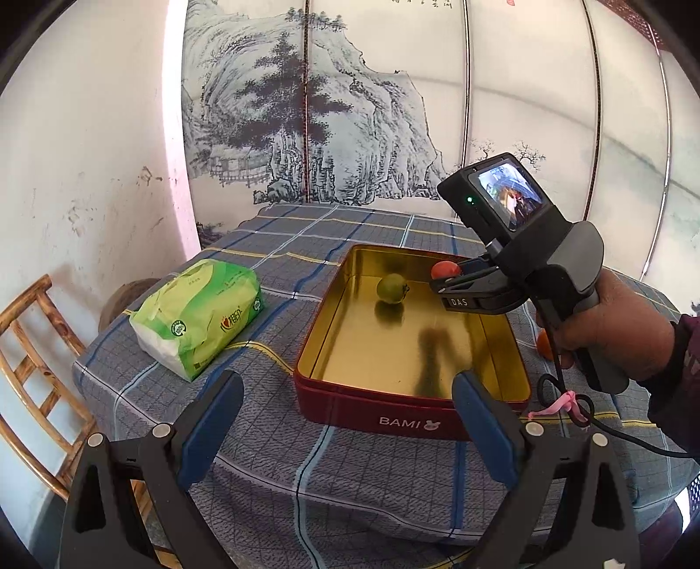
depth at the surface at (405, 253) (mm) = 355
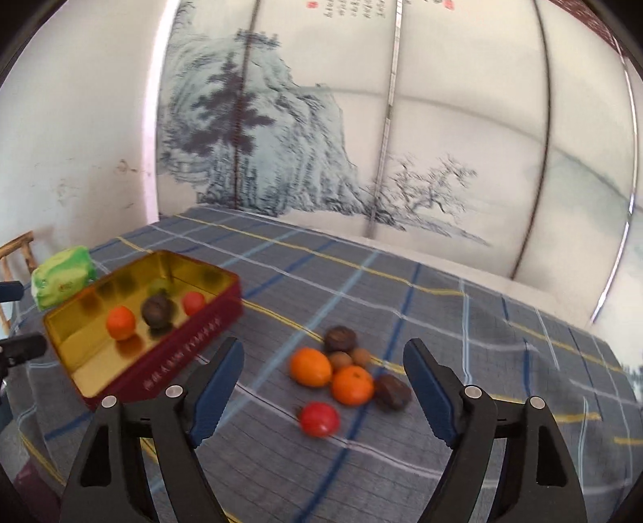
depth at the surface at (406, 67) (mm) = 540
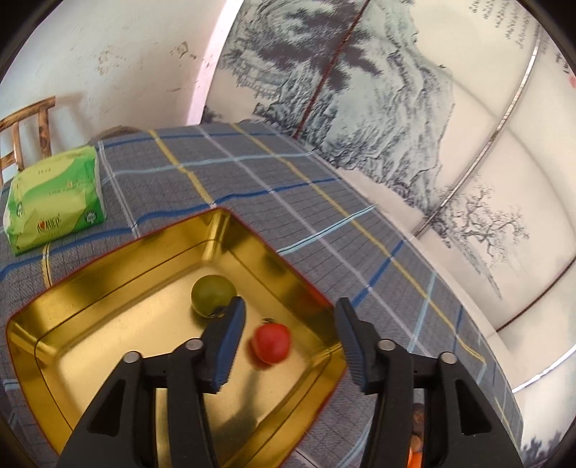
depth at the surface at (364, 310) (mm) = 255
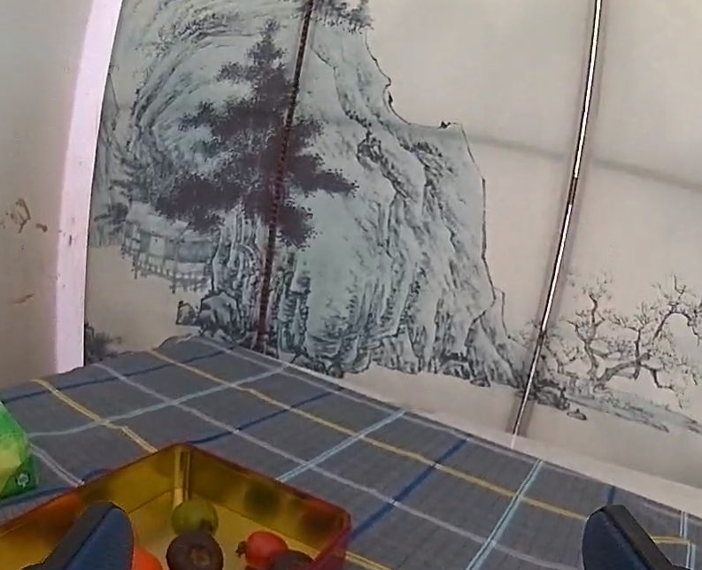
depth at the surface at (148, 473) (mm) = 414
